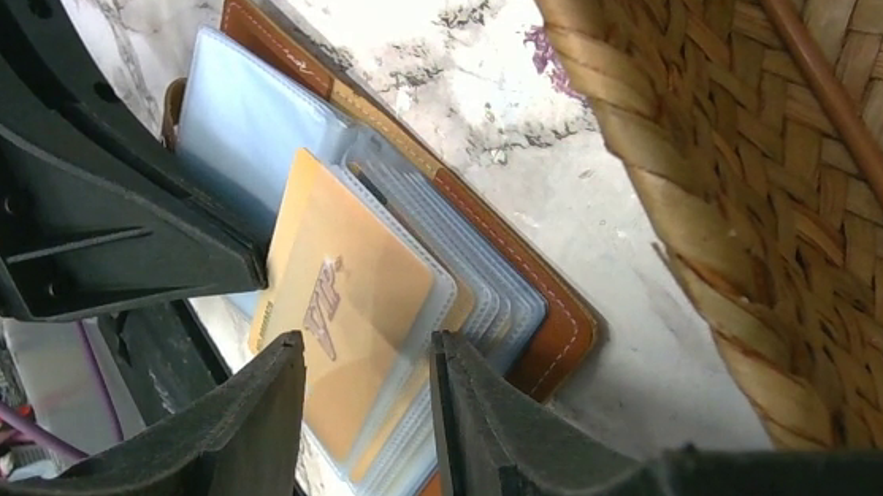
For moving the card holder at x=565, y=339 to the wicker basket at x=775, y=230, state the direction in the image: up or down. up
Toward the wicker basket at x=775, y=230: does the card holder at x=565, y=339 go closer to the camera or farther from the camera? closer
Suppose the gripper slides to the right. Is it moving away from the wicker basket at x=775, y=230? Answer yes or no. no
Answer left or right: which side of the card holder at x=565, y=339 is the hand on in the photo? left
